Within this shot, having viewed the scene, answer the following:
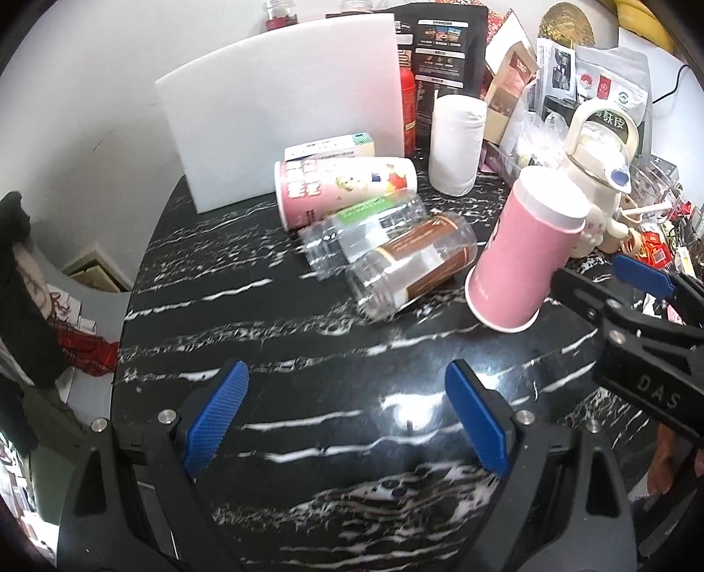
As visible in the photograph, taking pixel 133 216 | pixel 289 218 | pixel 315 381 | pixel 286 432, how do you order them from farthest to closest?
pixel 133 216, pixel 289 218, pixel 315 381, pixel 286 432

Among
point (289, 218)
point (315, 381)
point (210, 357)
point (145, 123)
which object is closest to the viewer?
point (315, 381)

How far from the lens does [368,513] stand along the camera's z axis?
0.501ft

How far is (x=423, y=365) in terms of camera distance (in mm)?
223

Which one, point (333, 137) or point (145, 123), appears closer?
point (333, 137)

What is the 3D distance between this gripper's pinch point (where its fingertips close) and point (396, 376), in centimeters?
11.0

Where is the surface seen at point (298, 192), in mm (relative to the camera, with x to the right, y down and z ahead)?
(-53, -97, 281)

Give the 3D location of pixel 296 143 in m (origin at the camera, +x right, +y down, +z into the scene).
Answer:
(-0.074, -0.201, 0.352)

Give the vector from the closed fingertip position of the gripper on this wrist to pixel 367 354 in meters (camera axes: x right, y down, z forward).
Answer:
(0.018, 0.031, 0.105)

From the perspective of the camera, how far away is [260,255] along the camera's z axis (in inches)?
12.80

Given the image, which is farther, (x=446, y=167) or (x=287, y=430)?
(x=446, y=167)

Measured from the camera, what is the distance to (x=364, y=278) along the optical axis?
0.216m

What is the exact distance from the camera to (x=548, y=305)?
23.4cm

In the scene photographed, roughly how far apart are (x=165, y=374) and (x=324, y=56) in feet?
1.415

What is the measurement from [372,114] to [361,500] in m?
0.440

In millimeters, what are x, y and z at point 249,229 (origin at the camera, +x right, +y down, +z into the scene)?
(-138, -73, 358)

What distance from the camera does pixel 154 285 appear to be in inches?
12.71

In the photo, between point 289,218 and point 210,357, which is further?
point 289,218

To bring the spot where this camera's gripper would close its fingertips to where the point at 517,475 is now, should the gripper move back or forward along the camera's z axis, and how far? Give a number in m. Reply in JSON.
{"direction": "back", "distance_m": 0.085}

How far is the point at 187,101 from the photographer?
27.6 centimetres

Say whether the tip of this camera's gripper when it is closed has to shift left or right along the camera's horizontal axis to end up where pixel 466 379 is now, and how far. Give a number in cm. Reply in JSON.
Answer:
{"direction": "right", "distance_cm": 4.8}

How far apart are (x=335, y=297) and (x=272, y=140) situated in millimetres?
250

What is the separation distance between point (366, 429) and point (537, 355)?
0.176 meters

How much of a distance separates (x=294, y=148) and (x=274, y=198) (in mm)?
88

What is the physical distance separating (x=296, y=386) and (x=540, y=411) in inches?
8.89

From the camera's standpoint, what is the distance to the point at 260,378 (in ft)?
0.763

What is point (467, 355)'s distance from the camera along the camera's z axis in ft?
0.728
